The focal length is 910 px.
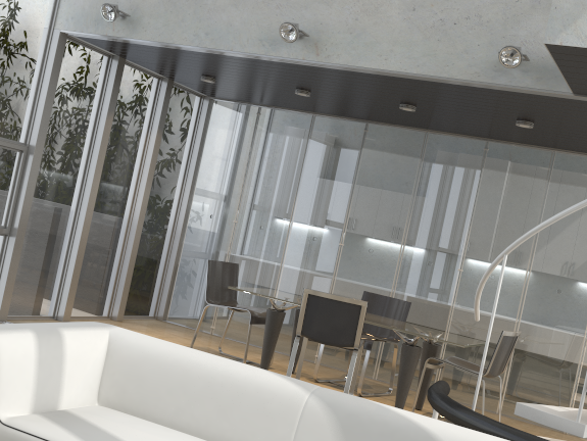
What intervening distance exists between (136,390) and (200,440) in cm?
44

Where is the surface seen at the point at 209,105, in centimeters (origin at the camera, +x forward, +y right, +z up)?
(1070, -99, 136)

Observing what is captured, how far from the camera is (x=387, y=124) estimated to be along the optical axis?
31.9 feet

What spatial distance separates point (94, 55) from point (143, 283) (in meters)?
2.78

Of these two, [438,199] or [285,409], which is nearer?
[285,409]

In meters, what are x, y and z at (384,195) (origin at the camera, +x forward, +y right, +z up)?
(9.68, 0.97, 0.27)

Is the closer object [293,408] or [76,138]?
[293,408]

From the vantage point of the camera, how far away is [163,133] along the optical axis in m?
10.2

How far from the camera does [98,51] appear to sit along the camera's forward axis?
8.88 m

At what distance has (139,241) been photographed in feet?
32.5

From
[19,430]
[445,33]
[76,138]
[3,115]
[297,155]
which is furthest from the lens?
[297,155]

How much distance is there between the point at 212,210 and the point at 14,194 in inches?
112

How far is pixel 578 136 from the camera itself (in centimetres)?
794

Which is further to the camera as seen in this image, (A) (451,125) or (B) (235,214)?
(B) (235,214)

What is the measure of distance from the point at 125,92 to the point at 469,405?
4.75 m

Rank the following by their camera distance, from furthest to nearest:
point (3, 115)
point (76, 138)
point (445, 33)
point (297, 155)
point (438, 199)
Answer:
point (297, 155) → point (438, 199) → point (76, 138) → point (3, 115) → point (445, 33)

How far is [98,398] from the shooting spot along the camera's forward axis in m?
4.27

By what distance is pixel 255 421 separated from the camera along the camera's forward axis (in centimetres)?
393

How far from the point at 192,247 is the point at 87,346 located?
6404 millimetres

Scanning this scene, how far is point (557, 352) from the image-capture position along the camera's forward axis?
8.78 meters

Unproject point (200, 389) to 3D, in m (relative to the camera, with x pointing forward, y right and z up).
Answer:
(4.07, -0.42, -0.76)

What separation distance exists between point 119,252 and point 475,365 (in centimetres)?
406

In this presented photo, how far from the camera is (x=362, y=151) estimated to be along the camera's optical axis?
9.80 m
